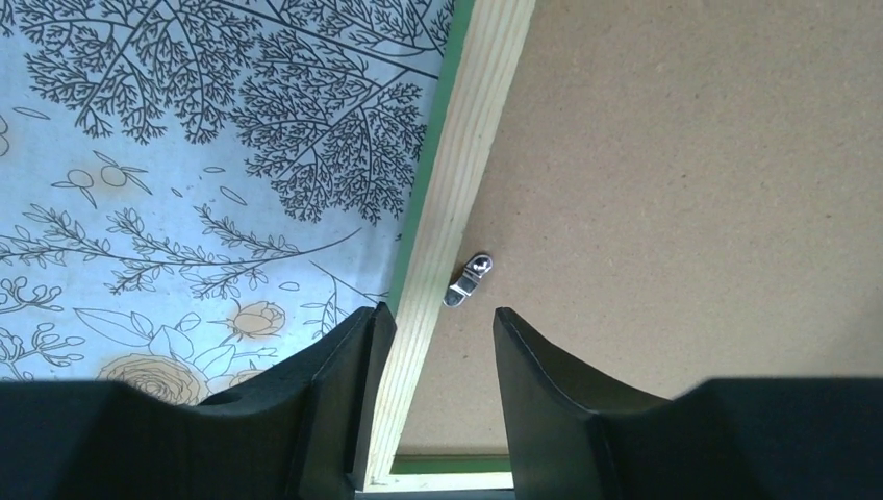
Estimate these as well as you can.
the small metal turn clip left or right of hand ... Right
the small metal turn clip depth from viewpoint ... 6.5 inches
